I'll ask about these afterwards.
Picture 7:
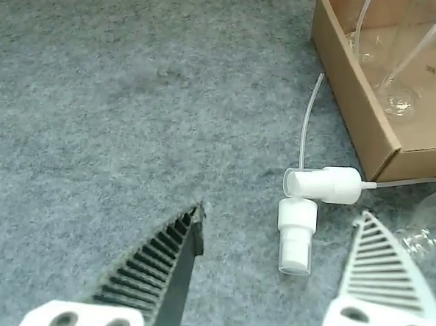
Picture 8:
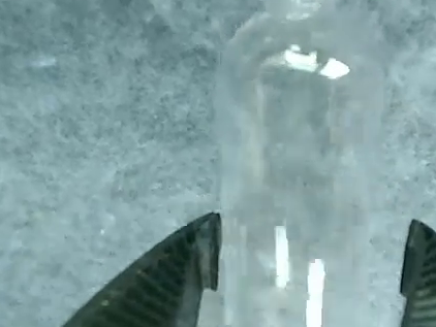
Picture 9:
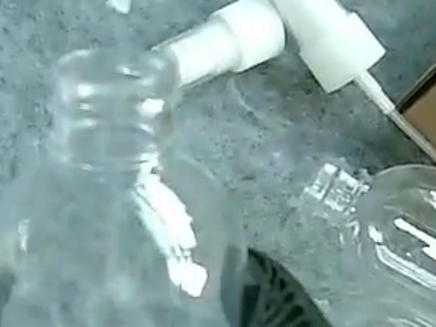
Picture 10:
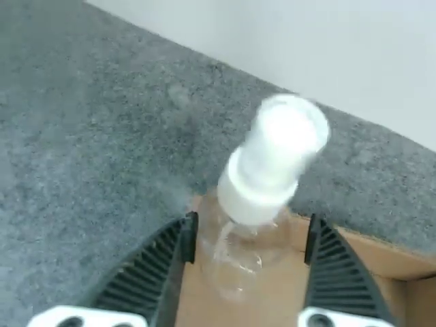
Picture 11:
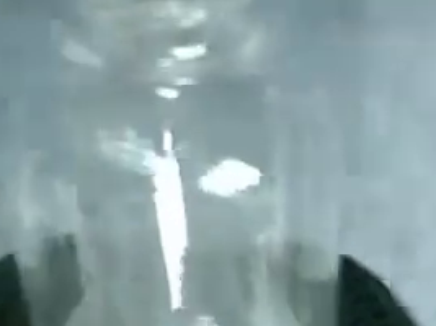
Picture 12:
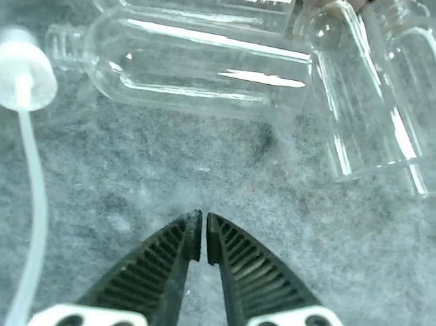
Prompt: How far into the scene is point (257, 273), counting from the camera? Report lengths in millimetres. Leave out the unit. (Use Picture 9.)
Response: 122

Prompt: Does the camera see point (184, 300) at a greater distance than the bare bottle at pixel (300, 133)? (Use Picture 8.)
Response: No.

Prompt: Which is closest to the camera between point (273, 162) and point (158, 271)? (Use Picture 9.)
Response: point (158, 271)

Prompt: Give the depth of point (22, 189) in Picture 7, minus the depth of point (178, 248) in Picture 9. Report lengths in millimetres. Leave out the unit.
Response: 100

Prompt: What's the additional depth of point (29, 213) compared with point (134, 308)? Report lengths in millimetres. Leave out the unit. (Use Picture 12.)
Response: 53

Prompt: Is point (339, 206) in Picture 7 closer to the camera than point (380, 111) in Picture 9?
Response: Yes.

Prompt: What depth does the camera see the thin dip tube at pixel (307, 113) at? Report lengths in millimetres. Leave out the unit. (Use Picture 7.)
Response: 251

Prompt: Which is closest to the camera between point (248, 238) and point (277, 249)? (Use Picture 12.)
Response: point (248, 238)

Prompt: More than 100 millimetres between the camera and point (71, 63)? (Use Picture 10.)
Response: Yes.

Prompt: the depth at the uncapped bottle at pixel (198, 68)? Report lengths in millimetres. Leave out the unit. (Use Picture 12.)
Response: 164

